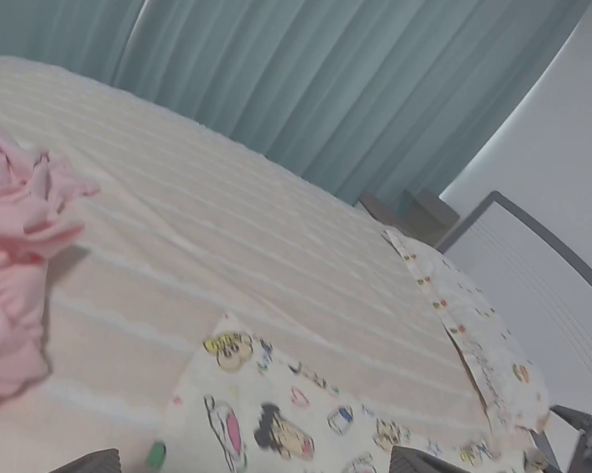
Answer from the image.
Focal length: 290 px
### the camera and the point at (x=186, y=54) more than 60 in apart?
No

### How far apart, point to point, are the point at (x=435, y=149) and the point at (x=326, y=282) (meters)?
approx 1.328 m

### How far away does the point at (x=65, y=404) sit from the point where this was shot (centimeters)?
12.7 cm, roughly.

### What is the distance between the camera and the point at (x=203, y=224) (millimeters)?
413 mm, roughly.

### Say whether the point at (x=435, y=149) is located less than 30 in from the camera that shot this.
No

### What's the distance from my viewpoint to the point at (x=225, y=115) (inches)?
The point at (x=225, y=115) sits about 48.7 in away.

